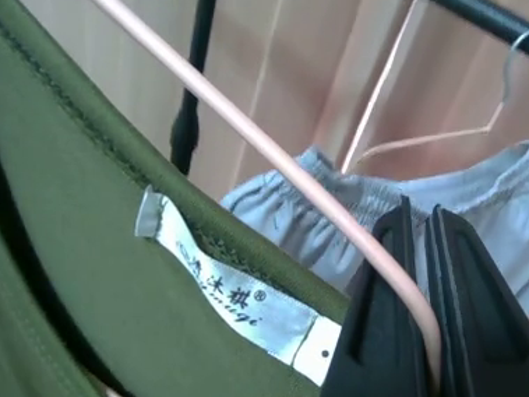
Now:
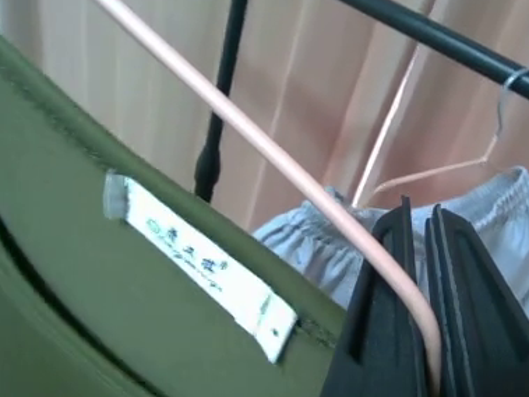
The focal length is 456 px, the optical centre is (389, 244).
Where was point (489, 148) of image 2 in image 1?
[493, 117]
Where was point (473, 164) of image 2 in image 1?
[475, 132]
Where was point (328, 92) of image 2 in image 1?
[316, 50]
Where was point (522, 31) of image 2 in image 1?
out of view
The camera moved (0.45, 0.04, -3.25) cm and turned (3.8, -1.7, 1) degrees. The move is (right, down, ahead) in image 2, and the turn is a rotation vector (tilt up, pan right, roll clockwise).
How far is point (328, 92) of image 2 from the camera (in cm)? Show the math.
Same point in image 1: (316, 50)
Lens distortion: small
Corrected for the turn = (316, 50) rotated by (-3.8, 1.7, -1) degrees = (328, 87)
Disparity in y = 87 - 92 = -5 px, too small to triangulate
Estimated depth ≈ 68.1 cm
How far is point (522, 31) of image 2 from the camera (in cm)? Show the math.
Same point in image 1: out of view, so can't triangulate
Estimated depth ≈ 52.7 cm
